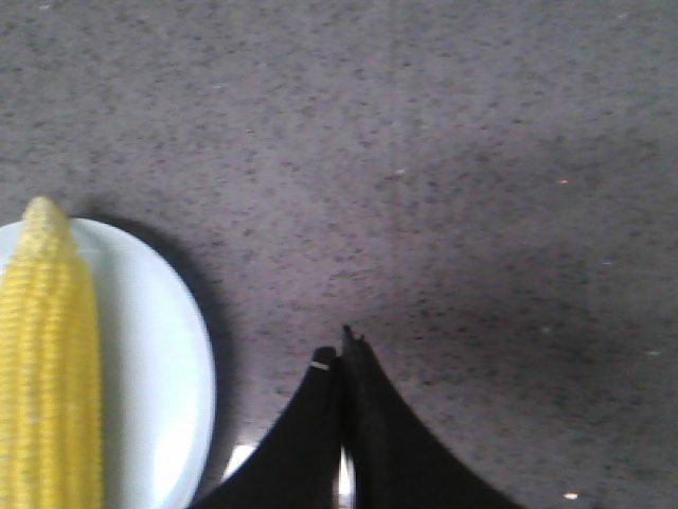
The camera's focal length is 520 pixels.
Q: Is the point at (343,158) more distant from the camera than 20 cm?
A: yes
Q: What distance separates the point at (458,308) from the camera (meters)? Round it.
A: 0.24
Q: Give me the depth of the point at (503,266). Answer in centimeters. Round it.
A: 25
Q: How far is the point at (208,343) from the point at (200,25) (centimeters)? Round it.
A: 18
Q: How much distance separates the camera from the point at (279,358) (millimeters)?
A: 254
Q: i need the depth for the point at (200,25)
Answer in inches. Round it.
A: 12
